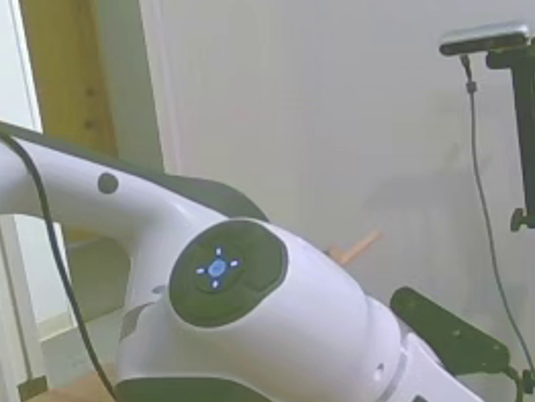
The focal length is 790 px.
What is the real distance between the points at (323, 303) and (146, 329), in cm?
11.3
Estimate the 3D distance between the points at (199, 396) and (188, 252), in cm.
8.7
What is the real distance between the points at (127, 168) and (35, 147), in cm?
6.6
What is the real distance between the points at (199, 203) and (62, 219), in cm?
9.2
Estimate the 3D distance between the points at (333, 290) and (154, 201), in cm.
15.2
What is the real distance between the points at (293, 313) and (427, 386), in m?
0.118
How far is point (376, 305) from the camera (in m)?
0.496
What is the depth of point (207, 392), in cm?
46.5
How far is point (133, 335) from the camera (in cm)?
49.6
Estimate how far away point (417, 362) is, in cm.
49.3
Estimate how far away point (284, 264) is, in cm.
42.3
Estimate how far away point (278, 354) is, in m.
0.434
